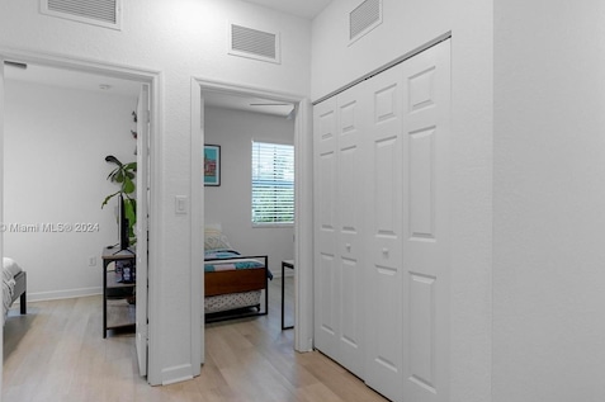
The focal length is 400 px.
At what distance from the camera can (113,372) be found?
115 inches

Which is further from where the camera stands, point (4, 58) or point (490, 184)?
point (4, 58)

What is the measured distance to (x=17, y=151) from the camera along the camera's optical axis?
5371 mm

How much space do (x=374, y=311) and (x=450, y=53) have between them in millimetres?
1555

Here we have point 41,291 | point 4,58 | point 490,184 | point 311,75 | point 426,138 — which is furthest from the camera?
point 41,291

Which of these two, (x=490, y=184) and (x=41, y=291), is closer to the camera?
(x=490, y=184)

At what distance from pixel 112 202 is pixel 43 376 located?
127 inches

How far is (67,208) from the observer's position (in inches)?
218

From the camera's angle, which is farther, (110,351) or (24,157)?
(24,157)

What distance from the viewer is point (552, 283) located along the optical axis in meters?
1.85

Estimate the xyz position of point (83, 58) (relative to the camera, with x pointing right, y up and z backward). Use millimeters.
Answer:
(-1303, 844, -2615)

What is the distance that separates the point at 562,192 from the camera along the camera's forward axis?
6.28 feet

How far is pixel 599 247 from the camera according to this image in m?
2.07

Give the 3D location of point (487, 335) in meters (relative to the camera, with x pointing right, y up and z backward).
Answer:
(0.82, -0.59, -1.65)

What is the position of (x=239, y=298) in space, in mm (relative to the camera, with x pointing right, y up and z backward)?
(-663, -1051, -4290)

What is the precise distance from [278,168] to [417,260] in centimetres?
509

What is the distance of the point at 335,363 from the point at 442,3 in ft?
7.98

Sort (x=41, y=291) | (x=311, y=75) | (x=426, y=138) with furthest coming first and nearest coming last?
1. (x=41, y=291)
2. (x=311, y=75)
3. (x=426, y=138)

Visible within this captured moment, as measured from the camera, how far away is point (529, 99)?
5.89 feet

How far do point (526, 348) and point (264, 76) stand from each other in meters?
2.51

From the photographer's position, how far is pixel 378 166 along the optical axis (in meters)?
2.48

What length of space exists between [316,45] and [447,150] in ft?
5.68

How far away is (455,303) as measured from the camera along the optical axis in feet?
6.00
